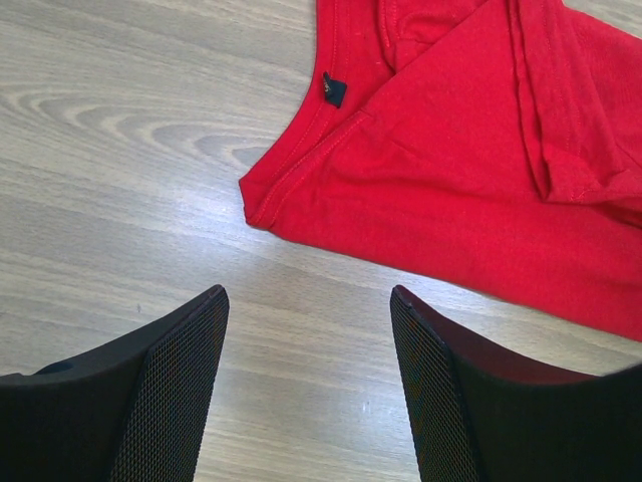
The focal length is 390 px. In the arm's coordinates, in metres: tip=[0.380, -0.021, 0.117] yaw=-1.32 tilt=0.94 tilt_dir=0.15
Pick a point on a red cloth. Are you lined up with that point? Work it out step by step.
Red cloth: at (475, 163)
Where the gripper would land if lowered straight down: (292, 284)
Error right in the picture ≈ 0.120 m
Error up in the picture ≈ 0.079 m
Picture right, in the arm's axes = (cos(yaw), sin(yaw)) = (cos(-1.32), sin(-1.32)) = (0.248, -0.969)
Picture up, in the arm's axes = (-sin(yaw), cos(yaw)) = (0.969, 0.248)
Move = error right * picture right + error up * picture up = 0.120 * (0.248, -0.969) + 0.079 * (0.969, 0.248) = (0.106, -0.097) m
Goal = tip + move = (0.380, -0.021) + (0.106, -0.097) = (0.486, -0.118) m
Length of the move = sqrt(0.106^2 + (-0.097)^2) = 0.144 m
Lined up (within 0.02 m)? 0.144 >= 0.02, so no
